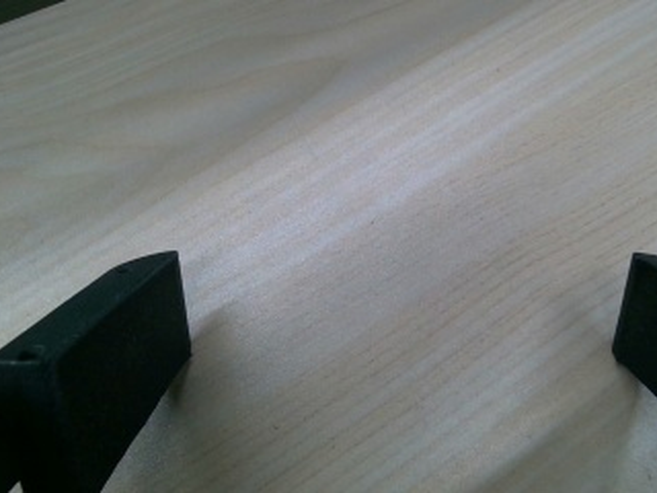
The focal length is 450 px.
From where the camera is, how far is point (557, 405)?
12.6 cm

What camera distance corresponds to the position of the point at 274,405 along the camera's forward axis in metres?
0.13

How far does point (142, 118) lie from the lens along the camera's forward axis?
18.5cm

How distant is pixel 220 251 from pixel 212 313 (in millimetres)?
22

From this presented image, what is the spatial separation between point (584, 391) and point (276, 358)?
0.306 feet

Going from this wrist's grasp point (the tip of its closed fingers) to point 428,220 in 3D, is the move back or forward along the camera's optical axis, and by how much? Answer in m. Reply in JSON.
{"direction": "forward", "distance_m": 0.045}

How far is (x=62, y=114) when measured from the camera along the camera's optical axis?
0.19 metres

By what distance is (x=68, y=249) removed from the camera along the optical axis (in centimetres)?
16.2

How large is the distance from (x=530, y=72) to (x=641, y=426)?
5.55 inches

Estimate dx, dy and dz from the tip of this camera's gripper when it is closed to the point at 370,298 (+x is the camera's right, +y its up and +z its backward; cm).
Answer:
(-0.4, -1.0, -3.3)

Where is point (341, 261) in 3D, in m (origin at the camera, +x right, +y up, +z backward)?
(0.005, -0.005, -0.152)

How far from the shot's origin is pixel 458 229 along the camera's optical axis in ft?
0.51

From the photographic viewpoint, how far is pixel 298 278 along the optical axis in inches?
5.91

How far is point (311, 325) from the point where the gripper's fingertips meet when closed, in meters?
0.04

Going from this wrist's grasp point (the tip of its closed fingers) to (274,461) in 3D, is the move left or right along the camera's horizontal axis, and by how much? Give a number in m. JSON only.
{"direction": "left", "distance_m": 0.033}

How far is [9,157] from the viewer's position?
182mm

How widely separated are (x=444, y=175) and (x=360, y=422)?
9.3 centimetres

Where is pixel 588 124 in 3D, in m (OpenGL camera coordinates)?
(0.104, 0.049, -0.171)

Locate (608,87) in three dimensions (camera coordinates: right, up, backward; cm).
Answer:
(11.8, 6.7, -17.8)

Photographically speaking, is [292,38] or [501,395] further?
[292,38]

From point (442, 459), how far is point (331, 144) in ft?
0.38

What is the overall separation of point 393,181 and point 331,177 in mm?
23

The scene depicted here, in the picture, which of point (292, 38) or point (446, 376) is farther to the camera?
point (292, 38)

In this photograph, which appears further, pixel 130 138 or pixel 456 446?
pixel 130 138

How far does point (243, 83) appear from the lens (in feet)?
0.62
